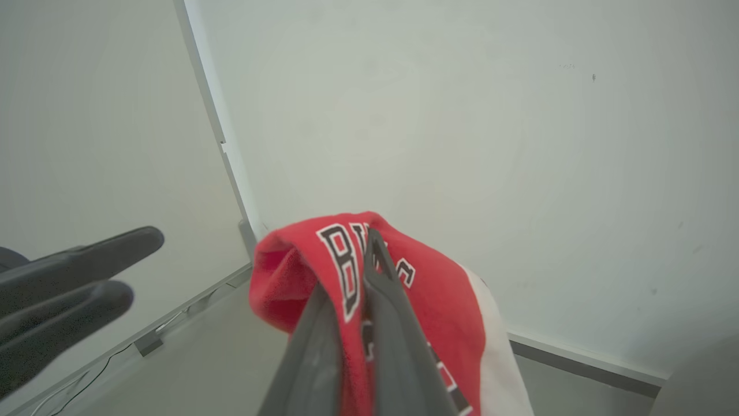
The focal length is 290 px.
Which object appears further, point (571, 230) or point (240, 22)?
point (240, 22)

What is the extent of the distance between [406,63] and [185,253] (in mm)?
844

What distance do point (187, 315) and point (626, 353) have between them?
3.871 ft

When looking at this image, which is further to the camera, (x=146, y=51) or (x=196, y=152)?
(x=196, y=152)

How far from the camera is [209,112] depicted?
87.3 cm

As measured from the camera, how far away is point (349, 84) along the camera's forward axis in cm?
61.5

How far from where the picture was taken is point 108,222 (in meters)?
0.725

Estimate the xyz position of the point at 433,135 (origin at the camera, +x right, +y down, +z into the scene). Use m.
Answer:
(0.131, -0.189, 0.561)

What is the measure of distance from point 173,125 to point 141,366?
703 mm

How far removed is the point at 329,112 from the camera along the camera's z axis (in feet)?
2.224

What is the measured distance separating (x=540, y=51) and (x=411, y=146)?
0.873ft

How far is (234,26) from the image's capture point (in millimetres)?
723

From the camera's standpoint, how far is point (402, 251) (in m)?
0.120

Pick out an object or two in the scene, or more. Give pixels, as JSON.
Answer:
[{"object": "red jersey", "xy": [444, 300]}]

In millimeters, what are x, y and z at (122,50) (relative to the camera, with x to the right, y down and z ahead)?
(-615, -452, 679)

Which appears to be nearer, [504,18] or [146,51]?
[504,18]

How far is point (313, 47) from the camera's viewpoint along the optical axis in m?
0.623

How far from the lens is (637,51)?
349mm
